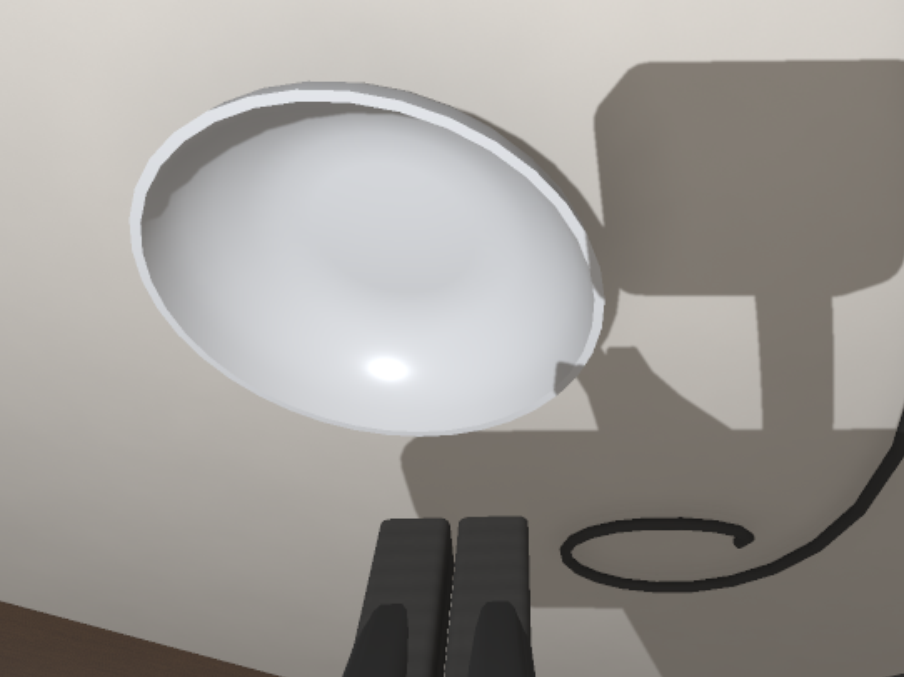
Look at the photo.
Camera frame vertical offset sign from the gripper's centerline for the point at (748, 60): up
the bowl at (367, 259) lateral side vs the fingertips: left
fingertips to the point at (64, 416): 32.9 centimetres
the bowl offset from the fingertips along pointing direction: 16.1 centimetres
